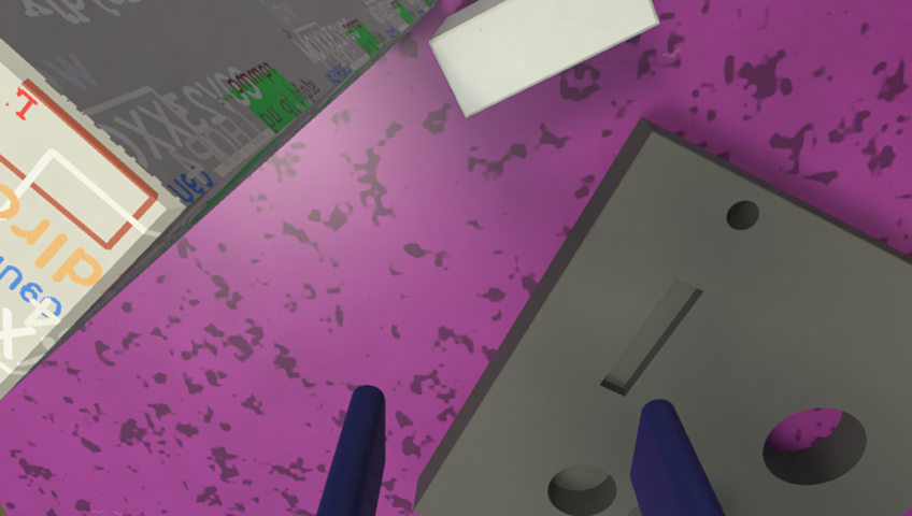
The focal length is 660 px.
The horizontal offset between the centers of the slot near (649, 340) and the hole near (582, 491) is 3.3 inches.
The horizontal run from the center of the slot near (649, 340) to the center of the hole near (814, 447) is 3.6 inches.
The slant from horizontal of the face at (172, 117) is 90°.
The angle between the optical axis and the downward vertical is 25°.
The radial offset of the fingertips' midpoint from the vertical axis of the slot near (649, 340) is 3.4 inches.
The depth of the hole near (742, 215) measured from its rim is 0.7 inches.
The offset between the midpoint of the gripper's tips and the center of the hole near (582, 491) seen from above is 5.9 inches.
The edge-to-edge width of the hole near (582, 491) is 1.2 inches.
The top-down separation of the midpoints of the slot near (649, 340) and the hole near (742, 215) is 2.4 inches.
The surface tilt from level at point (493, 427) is 0°.
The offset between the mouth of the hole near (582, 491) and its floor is 0.6 inches.
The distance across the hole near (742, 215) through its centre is 0.5 inches.
